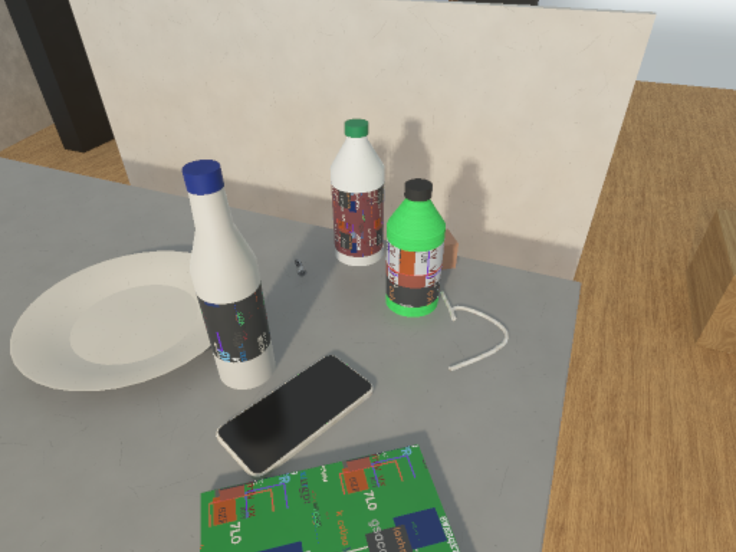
dist point (49,344) to the bottle at pixel (227,282) (cm): 28
camera-to-bottle at pixel (227,282) distance (cm): 43
point (214,222) distance from viewpoint (cm): 41
range to point (436,226) (cm): 54
closer to viewer point (49,344) vs point (137,288): point (49,344)
point (263,6) camera distance (cm): 94
distance from point (436,226) to point (453,222) (cm): 50
